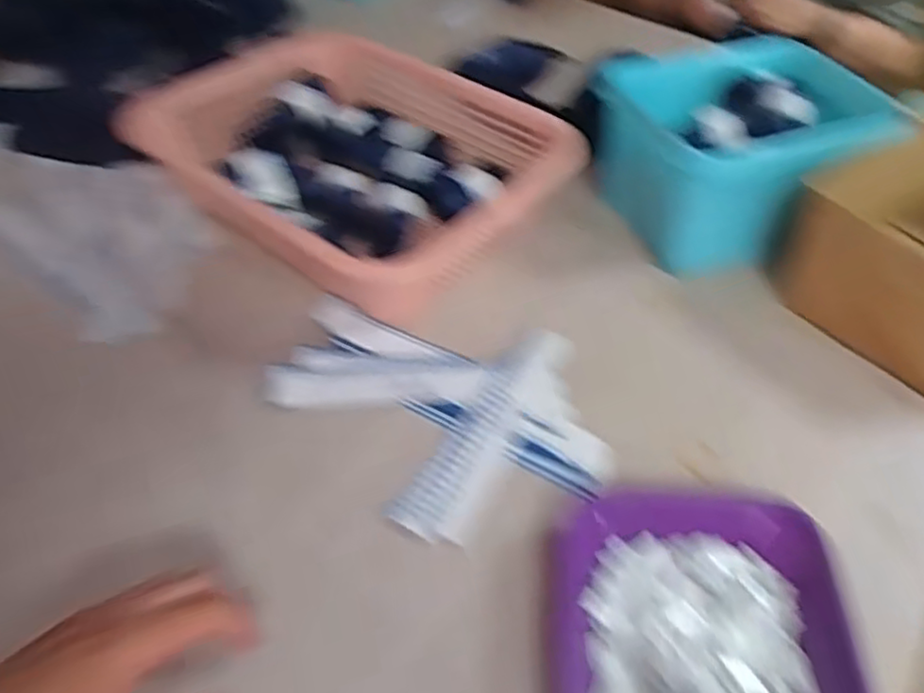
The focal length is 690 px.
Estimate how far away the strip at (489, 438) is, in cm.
57.1
